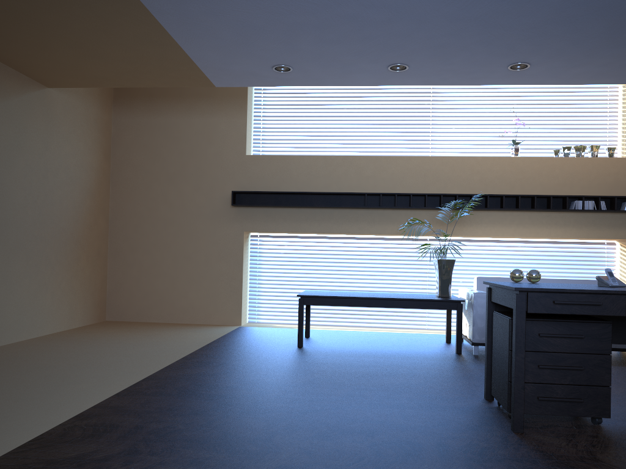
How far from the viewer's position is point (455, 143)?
320 inches

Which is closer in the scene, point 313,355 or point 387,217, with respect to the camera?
point 313,355

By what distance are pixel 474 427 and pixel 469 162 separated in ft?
16.7

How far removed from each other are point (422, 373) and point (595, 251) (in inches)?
174

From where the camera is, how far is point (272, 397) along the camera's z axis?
401cm

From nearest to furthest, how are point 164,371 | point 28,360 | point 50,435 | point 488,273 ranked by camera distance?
point 50,435 → point 164,371 → point 28,360 → point 488,273

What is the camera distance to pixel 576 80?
587 cm

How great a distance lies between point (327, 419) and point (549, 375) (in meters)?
1.46

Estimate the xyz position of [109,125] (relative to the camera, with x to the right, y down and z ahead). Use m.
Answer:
(-3.07, -1.87, 8.19)

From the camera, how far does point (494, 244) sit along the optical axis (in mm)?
8043

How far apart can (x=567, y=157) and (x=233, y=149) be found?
15.7ft

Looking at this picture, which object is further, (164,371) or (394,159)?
(394,159)

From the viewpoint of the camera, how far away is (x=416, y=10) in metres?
4.31

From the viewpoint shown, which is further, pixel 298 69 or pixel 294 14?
pixel 298 69

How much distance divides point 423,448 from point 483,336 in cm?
324

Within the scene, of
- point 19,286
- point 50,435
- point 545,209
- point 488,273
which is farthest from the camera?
point 488,273

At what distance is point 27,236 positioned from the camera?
6.27 metres

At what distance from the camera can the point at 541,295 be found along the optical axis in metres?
3.30

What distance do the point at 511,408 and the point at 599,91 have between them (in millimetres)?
6343

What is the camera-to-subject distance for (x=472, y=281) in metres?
8.04

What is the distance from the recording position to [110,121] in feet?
27.0

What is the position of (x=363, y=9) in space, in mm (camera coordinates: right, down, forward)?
(401, -1906, 4311)

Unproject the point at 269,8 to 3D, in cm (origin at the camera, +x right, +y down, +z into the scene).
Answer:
(-34, -192, 433)
